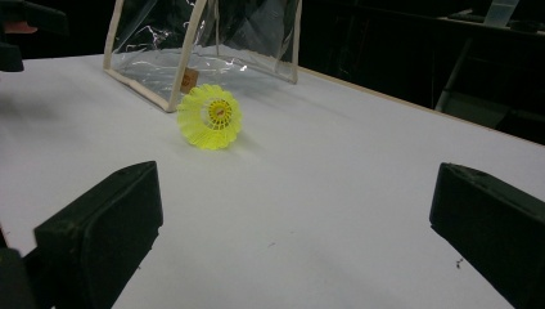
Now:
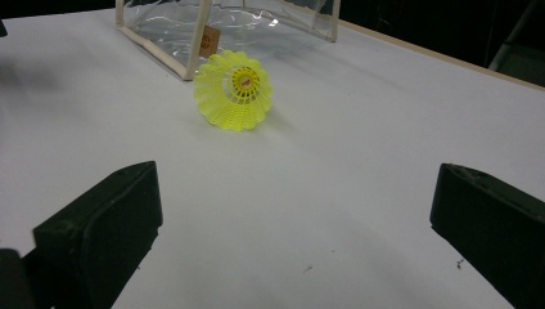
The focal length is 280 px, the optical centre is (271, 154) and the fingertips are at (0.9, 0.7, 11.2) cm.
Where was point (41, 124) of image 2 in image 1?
[40, 144]
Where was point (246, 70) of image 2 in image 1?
[220, 102]
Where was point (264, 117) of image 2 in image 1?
[235, 138]
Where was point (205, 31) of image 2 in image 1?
[185, 71]
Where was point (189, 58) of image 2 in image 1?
[171, 94]
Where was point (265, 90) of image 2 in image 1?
[236, 116]
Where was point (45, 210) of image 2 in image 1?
[45, 212]
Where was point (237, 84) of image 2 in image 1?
[212, 114]
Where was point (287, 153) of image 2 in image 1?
[256, 166]
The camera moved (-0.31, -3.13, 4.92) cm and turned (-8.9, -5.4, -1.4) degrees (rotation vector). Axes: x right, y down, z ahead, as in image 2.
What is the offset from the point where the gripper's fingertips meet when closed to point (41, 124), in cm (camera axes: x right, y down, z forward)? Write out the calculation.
Match in image 1: (40, 144)
Lens distortion: small
Corrected for the turn = (40, 144) rotated by (8.9, 5.4, 1.4) degrees = (78, 97)
Shift in x = 78 - 41 = 37 px
Pixels from centre = 78 - 271 = -193 px
Depth = (focal length * move right - pixels from centre * move ahead) / shift = (280 * (-0.31) - (-193) * 4.92) / 37 = (-86.8 - (-949.56)) / 37 = 862.76 / 37 = 23.3 cm
Right of the camera: about -19.4 cm
Down from the camera: about -2.5 cm
From the fingertips = (right, down, depth) - fingertips = (-19.4, -2.5, 23.3) - (0.9, 0.7, 11.2) = (-20.3, -3.2, 12.1) cm
Would closing now pinch that exact spot? no
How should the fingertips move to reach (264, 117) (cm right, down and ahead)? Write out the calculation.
Match in image 1: (235, 138)
Lens distortion: small
Corrected for the turn = (235, 138) rotated by (8.9, 5.4, 1.4) degrees = (262, 93)
Shift in y = 93 - 117 = -24 px
Pixels from centre = 93 - 154 = -61 px
Depth = (focal length * move down - pixels from centre * move ahead) / shift = (280 * (-3.13) - (-61) * 4.92) / (-24) = (-876.4 - (-300.12)) / (-24) = -576.28 / (-24) = 24.0 cm
Right of the camera = (x - centre x) * depth / focal length = (264 - 271) * 24.0 / 280 = -0.6 cm
Down from the camera = (y - centre y) * depth / focal length = (117 - 154) * 24.0 / 280 = -3.2 cm
From the fingertips = (right, down, depth) - fingertips = (-0.6, -3.2, 24.0) - (0.9, 0.7, 11.2) = (-1.5, -3.9, 12.8) cm
Would closing now pinch that exact spot? no
